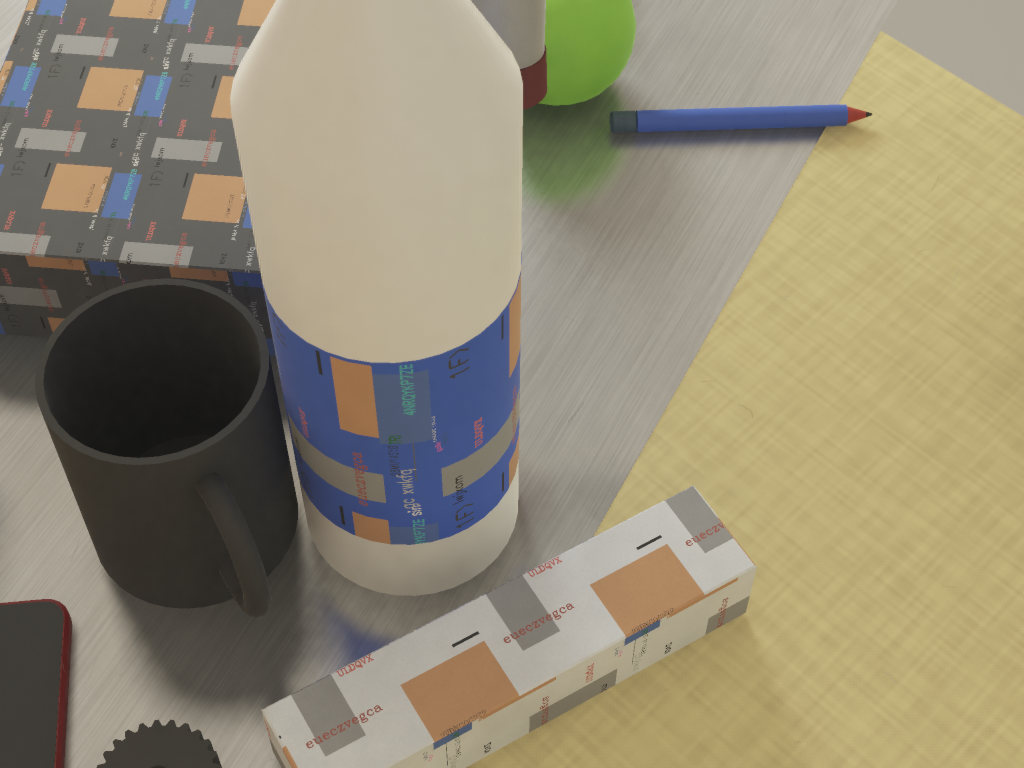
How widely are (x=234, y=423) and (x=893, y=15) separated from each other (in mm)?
1856

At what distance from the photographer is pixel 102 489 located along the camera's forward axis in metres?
0.59

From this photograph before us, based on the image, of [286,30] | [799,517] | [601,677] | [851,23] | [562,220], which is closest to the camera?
[286,30]

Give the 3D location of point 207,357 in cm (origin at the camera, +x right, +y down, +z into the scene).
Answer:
(-12.0, -1.0, 65.3)

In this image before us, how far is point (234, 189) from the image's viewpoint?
70.9cm

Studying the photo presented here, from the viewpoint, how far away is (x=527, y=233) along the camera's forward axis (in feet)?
2.53

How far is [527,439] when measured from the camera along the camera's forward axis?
703 mm

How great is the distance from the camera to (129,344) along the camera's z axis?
641 mm

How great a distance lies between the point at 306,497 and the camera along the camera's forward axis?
64.4cm

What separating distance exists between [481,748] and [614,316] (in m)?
0.22

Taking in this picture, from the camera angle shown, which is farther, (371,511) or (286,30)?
(371,511)

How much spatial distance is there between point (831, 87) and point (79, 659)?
457 millimetres

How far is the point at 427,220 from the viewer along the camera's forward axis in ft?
1.58

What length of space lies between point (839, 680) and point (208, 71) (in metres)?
0.39

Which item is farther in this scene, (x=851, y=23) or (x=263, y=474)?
(x=851, y=23)

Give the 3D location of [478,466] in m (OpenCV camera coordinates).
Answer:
(-0.012, 0.030, 0.602)

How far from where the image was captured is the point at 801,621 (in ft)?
2.14
